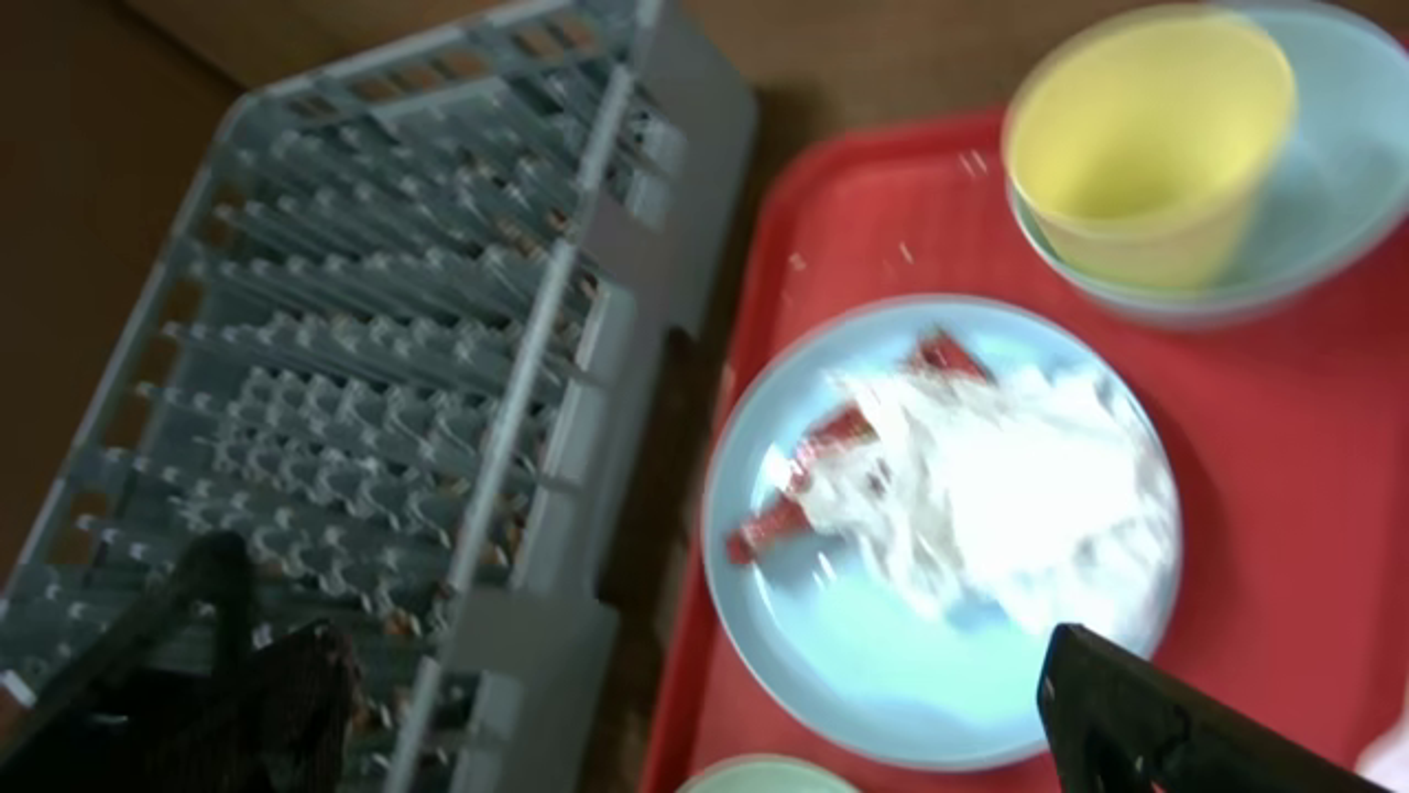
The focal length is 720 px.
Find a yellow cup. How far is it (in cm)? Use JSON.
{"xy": [1152, 113], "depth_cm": 24.0}
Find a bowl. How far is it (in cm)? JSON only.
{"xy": [1333, 201], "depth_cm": 25.0}
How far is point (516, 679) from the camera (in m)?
0.314
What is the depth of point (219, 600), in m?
0.226
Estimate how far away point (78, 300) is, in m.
0.641
